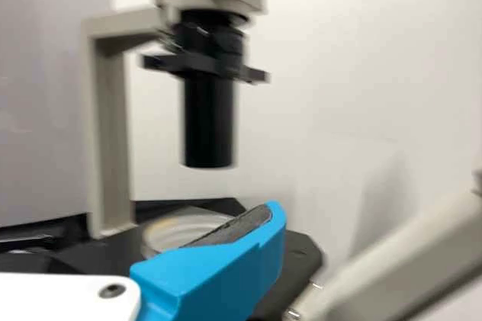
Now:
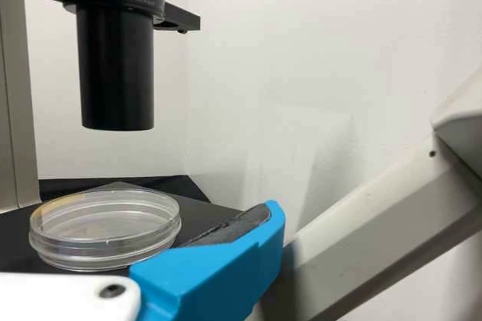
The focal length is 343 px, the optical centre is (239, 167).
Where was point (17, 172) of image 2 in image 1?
[116, 200]
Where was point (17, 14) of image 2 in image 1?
[121, 74]
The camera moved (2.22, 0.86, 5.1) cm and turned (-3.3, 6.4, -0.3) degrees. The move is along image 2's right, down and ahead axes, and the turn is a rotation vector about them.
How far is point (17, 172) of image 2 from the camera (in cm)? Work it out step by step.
Match in image 1: (116, 200)
Lens distortion: small
Corrected for the turn = (116, 200) rotated by (3.3, -6.4, 0.3) degrees = (71, 180)
Disparity in x = 71 - 17 = 54 px
Pixels from centre = 71 - 239 = -168 px
Depth = (focal length · move right - pixels from centre · move ahead) / disparity = (343 · 2.22 - (-168) · 5.1) / 54 = (761.46 - (-856.8)) / 54 = 1618.26 / 54 = 30.0 cm
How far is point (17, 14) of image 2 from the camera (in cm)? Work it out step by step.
Match in image 1: (121, 74)
Lens distortion: small
Corrected for the turn = (121, 74) rotated by (3.3, -6.4, 0.3) degrees = (74, 47)
Disparity in x = 74 - 17 = 57 px
Pixels from centre = 74 - 239 = -165 px
Depth = (focal length · move right - pixels from centre · move ahead) / disparity = (343 · 2.22 - (-165) · 5.1) / 57 = (761.46 - (-841.5)) / 57 = 1602.96 / 57 = 28.1 cm
